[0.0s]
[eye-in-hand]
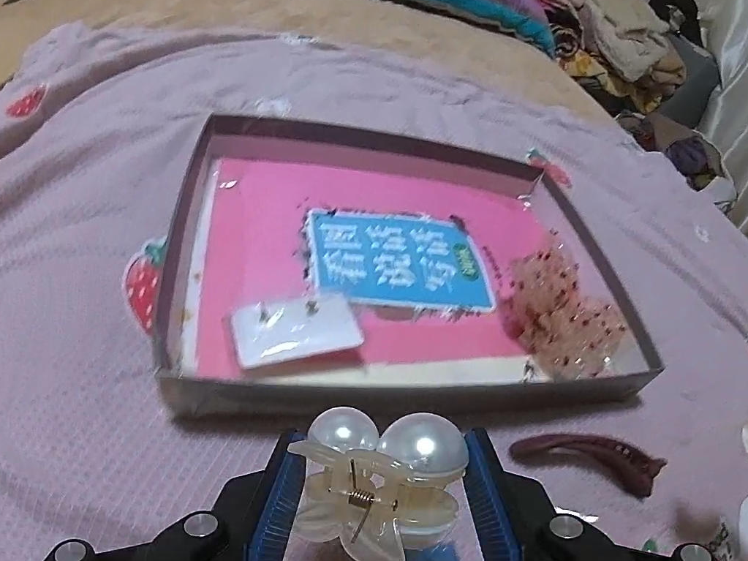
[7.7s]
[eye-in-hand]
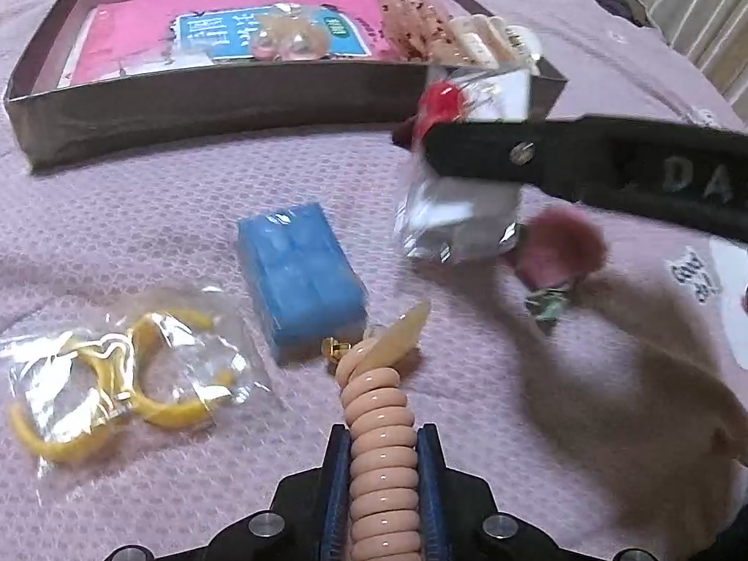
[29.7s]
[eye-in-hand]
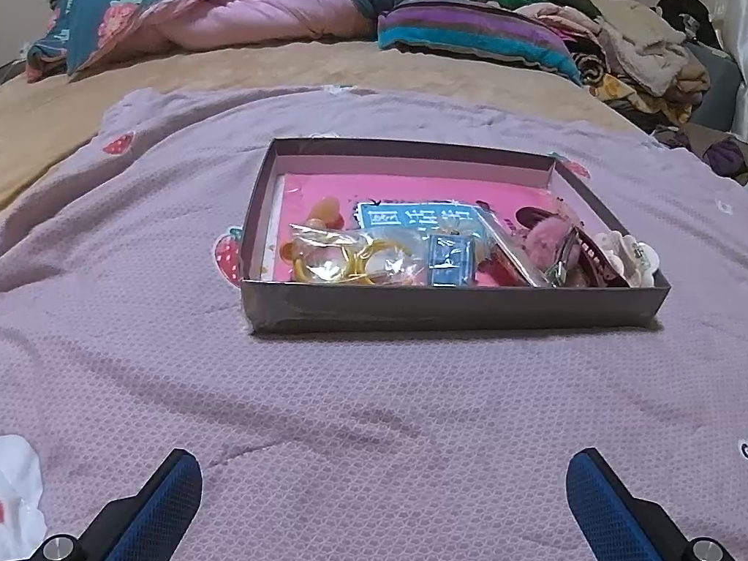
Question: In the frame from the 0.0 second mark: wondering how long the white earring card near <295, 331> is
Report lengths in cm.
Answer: 6.6 cm.

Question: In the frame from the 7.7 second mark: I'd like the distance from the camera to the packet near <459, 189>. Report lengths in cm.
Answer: 13.6 cm.

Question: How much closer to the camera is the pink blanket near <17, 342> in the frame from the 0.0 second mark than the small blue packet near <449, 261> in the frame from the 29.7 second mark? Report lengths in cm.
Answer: 9.7 cm.

